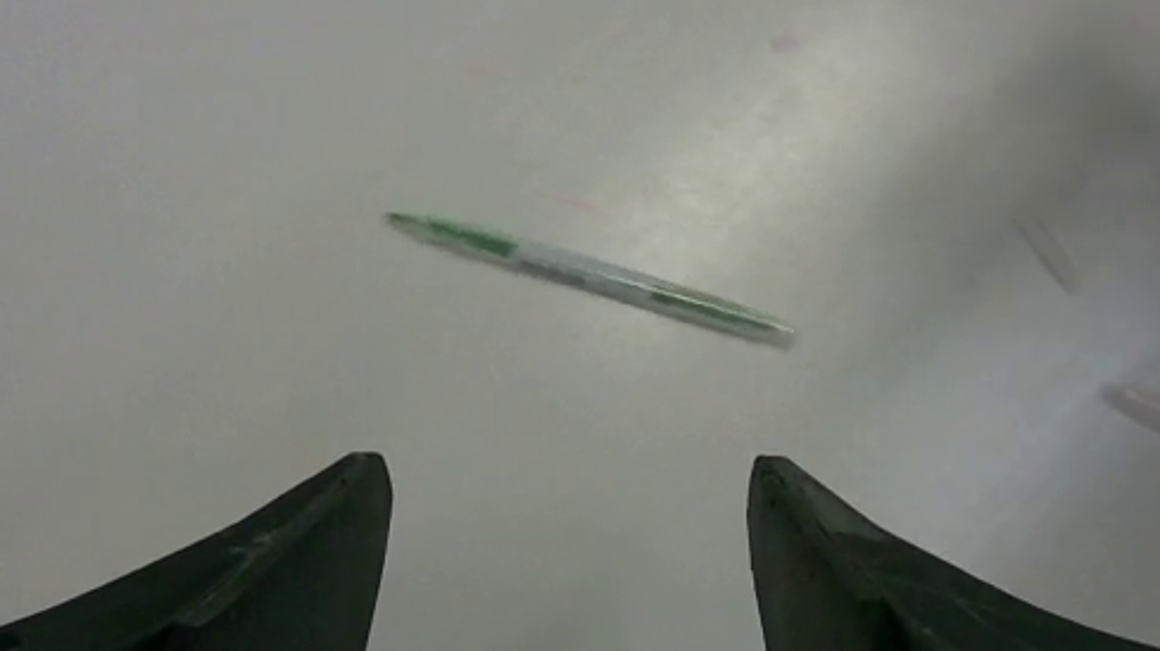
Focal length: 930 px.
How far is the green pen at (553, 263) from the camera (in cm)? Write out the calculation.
Physical size ≈ 14.5 cm
Edge pixels: (388, 214), (791, 335)
Size in pixels = sqrt((791 - 388)^2 + (335 - 214)^2) = 421 px
Distance from the camera = focal length * physical size / size in pixels = 930 * 14.5 / 421 = 32.0 cm
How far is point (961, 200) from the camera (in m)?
0.33
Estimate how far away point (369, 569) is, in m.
0.14
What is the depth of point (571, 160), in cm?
32.3
